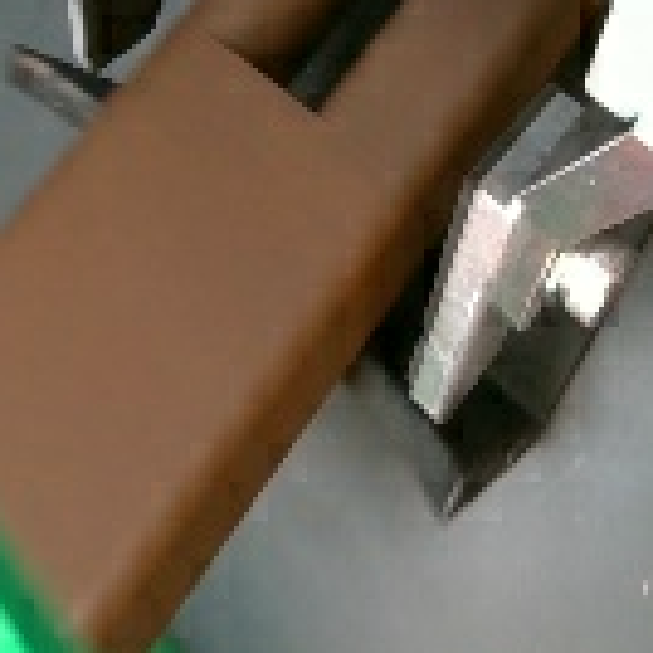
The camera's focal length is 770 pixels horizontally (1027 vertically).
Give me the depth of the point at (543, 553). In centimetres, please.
It's 19.2 cm away.
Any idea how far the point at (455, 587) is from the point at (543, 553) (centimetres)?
Around 2.3 cm.
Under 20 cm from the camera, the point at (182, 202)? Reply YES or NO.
YES.
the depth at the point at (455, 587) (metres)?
The point at (455, 587) sits about 0.201 m away.
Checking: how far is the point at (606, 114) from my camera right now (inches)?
4.1 in.
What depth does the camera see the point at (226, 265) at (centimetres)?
The depth is 12.7 cm.
